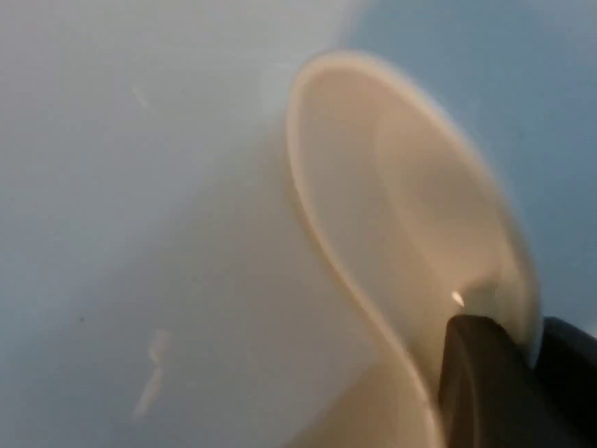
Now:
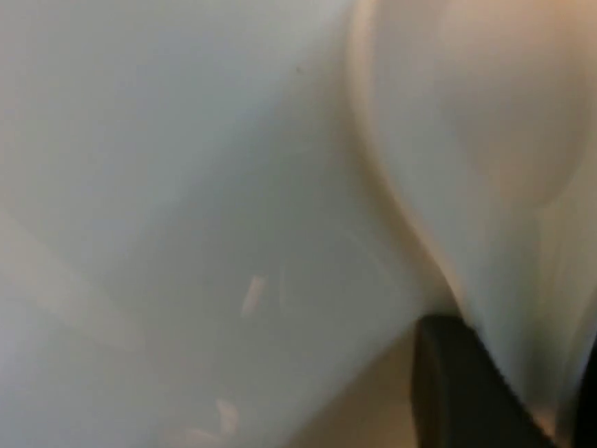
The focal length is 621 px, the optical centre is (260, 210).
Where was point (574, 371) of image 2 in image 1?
on the gripper
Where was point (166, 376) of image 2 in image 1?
out of view
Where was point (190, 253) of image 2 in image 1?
out of view
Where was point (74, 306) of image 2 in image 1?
out of view
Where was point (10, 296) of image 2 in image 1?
out of view
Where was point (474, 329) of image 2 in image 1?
on the gripper
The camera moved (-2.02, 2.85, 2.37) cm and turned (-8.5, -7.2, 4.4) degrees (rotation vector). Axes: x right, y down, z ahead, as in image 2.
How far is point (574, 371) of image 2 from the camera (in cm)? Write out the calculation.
Match in image 1: it moves with the camera, so can't triangulate
Depth ≈ 10.0 cm
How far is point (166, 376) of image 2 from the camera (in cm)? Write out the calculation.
Match in image 1: out of view, so can't triangulate
Depth ≈ 11.0 cm
